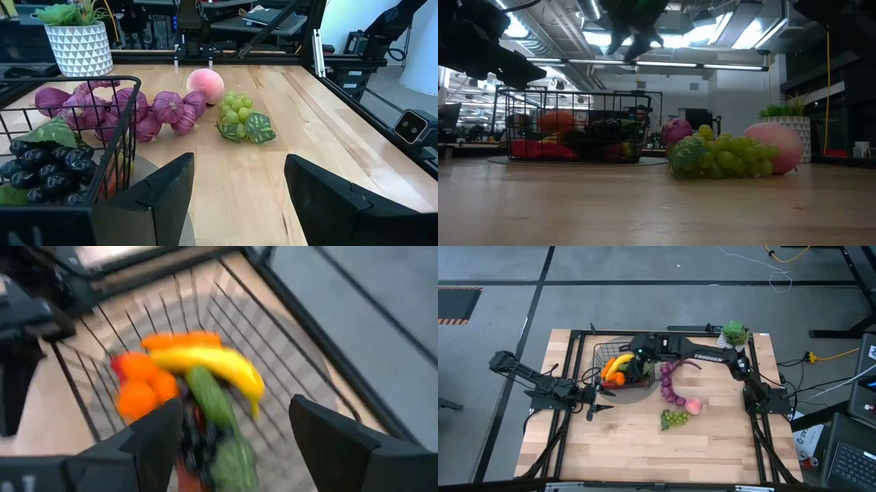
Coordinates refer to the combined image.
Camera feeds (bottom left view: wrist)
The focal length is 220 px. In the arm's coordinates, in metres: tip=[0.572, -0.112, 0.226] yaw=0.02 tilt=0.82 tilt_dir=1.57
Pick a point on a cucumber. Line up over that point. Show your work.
Cucumber: at (208, 393)
Spot straight below the gripper: (226, 446)
Error right in the image ≈ -0.021 m
Error up in the image ≈ 0.060 m
Image right, in the arm's axes = (cos(yaw), sin(yaw)) = (cos(0.02), sin(0.02)) = (1.000, 0.020)
Image up, in the arm's axes = (-sin(yaw), cos(yaw)) = (-0.020, 1.000)
Move = error right × image right + error up × image up = -0.021 × (1.000, 0.020) + 0.060 × (-0.020, 1.000) = (-0.022, 0.060) m
Target = tip + move = (0.572, -0.112) + (-0.022, 0.060) = (0.550, -0.052) m
Length of the move = √((-0.022)² + 0.060²) = 0.064 m
Already lined up (within 0.02 m)? 0.064 ≥ 0.02, so no
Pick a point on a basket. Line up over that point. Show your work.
Basket: at (274, 335)
Spot straight below the gripper: (226, 446)
Error right in the image ≈ 0.094 m
Error up in the image ≈ 0.200 m
Image right, in the arm's axes = (cos(yaw), sin(yaw)) = (cos(0.02), sin(0.02)) = (1.000, 0.020)
Image up, in the arm's axes = (-sin(yaw), cos(yaw)) = (-0.020, 1.000)
Move = error right × image right + error up × image up = 0.094 × (1.000, 0.020) + 0.200 × (-0.020, 1.000) = (0.090, 0.202) m
Target = tip + move = (0.572, -0.112) + (0.090, 0.202) = (0.662, 0.090) m
Length of the move = √(0.090² + 0.202²) = 0.221 m
Already lined up (within 0.02 m)? 0.221 ≥ 0.02, so no
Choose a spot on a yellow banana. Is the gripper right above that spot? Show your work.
Yellow banana: at (219, 363)
Spot straight below the gripper: (226, 446)
Error right in the image ≈ -0.008 m
Error up in the image ≈ 0.105 m
Image right, in the arm's axes = (cos(yaw), sin(yaw)) = (cos(0.02), sin(0.02)) = (1.000, 0.020)
Image up, in the arm's axes = (-sin(yaw), cos(yaw)) = (-0.020, 1.000)
Move = error right × image right + error up × image up = -0.008 × (1.000, 0.020) + 0.105 × (-0.020, 1.000) = (-0.010, 0.105) m
Target = tip + move = (0.572, -0.112) + (-0.010, 0.105) = (0.562, -0.007) m
Length of the move = √((-0.010)² + 0.105²) = 0.105 m
Lined up (within 0.02 m)? 0.105 ≥ 0.02, so no
